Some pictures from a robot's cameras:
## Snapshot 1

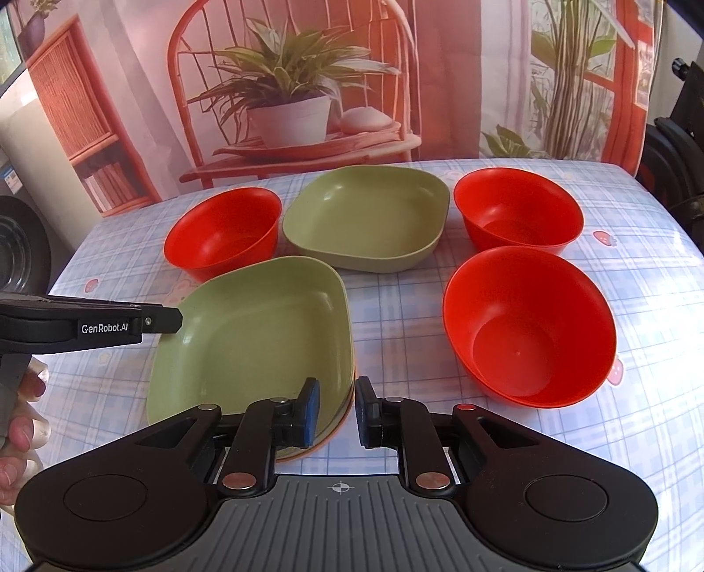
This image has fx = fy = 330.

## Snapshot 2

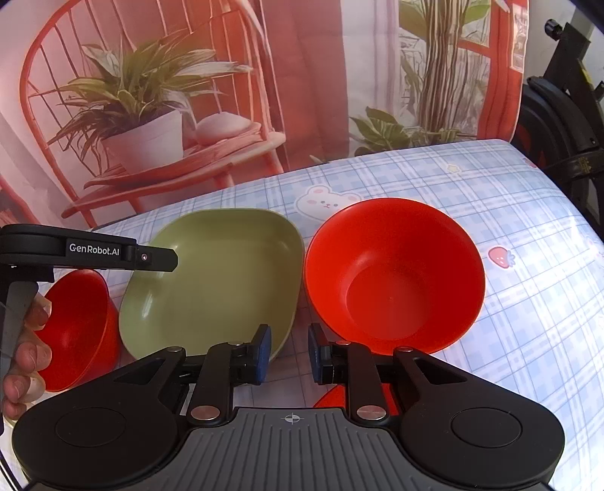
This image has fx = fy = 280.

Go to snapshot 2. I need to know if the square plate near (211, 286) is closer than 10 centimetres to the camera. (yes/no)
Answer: No
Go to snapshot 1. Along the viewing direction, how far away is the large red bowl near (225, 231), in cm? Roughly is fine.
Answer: 32
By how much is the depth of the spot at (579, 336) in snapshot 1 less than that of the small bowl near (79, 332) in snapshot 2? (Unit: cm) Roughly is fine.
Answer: 4
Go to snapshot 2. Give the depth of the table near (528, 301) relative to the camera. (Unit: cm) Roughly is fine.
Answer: 18
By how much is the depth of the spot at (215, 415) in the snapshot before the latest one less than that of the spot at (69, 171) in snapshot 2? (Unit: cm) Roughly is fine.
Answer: 29
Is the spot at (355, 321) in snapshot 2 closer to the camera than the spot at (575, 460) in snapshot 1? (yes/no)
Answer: No
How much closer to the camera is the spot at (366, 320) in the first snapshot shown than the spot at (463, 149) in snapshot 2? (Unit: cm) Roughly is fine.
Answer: 5
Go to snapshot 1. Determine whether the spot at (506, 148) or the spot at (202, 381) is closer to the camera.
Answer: spot at (202, 381)
